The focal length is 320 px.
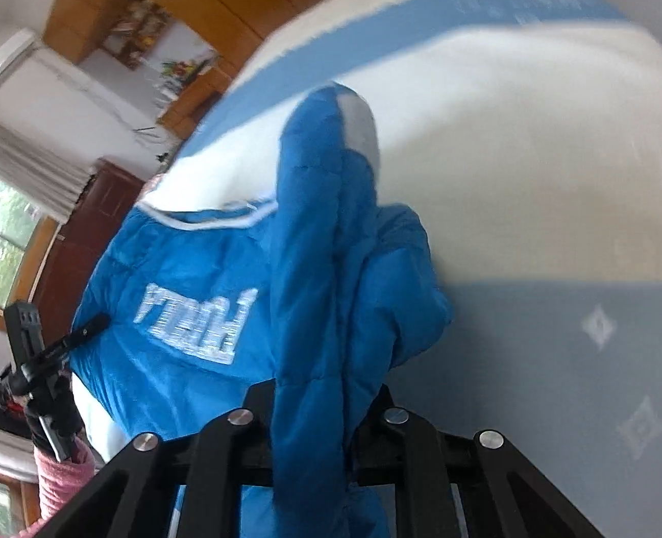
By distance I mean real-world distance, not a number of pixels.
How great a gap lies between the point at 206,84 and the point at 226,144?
2.202 meters

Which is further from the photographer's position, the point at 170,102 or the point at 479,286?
the point at 170,102

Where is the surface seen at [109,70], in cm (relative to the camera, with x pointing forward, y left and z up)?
(202.5, 213.4, 197.6)

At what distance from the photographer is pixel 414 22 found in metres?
0.369

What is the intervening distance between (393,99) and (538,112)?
0.161 meters

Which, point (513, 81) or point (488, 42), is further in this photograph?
point (488, 42)

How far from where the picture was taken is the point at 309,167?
0.315ft

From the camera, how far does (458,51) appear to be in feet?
0.900

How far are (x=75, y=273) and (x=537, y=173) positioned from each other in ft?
8.794

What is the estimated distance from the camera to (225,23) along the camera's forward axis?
1581 millimetres

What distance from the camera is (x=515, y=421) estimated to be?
12.7 cm

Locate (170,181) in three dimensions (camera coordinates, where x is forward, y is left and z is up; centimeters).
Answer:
(68.3, 39.6, 22.0)

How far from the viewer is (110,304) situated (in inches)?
13.41

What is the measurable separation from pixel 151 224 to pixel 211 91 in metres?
2.444

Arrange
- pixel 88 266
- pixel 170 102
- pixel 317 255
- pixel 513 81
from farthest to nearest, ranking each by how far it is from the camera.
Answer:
1. pixel 170 102
2. pixel 88 266
3. pixel 513 81
4. pixel 317 255

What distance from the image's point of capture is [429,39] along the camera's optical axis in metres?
0.320

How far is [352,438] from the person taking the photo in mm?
78

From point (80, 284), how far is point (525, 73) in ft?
8.836

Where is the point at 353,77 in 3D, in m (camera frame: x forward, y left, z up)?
(0.377, -0.034, 0.266)

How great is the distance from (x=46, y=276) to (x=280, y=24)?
2475 mm

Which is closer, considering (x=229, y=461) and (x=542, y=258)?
(x=229, y=461)

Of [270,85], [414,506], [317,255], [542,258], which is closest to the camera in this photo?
[414,506]

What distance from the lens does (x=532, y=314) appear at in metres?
0.147
